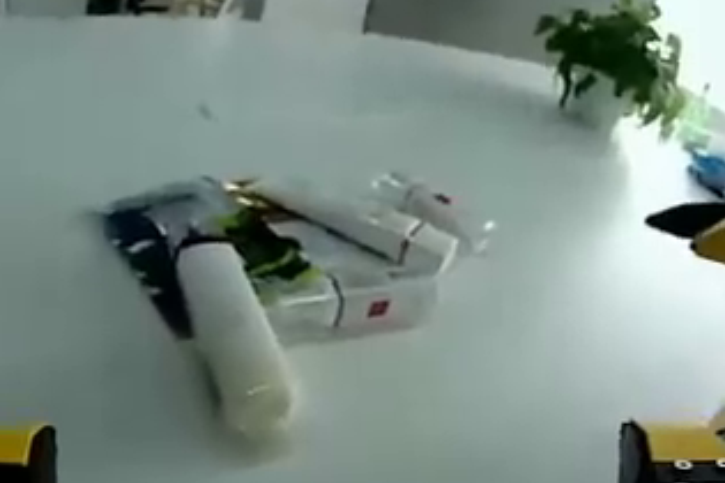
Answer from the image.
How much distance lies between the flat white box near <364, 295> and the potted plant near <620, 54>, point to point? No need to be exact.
92 centimeters
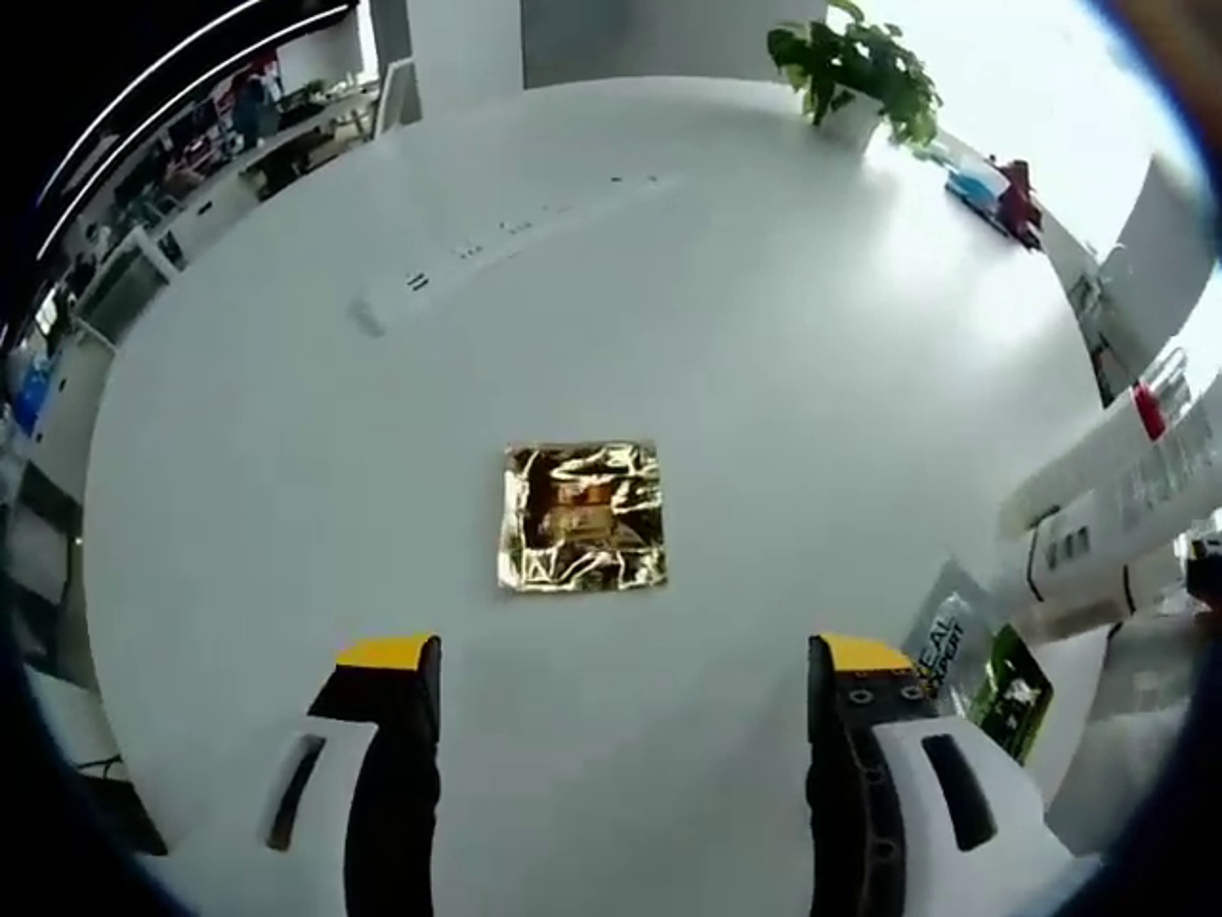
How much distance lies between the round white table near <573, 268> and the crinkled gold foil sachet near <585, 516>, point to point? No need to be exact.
16 centimeters
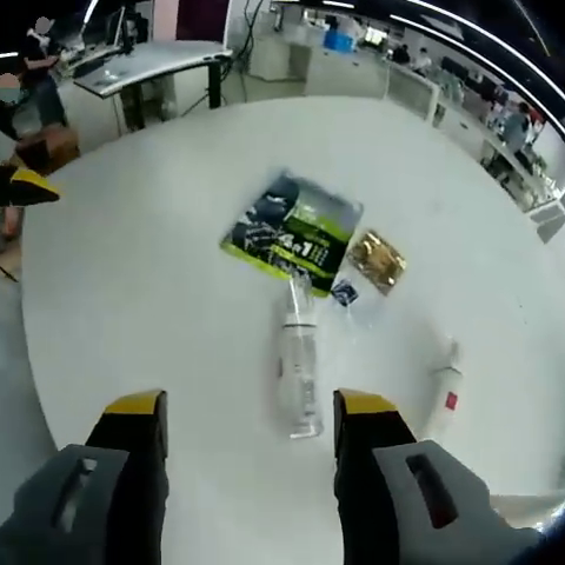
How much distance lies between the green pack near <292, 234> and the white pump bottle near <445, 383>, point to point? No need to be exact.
22 centimeters
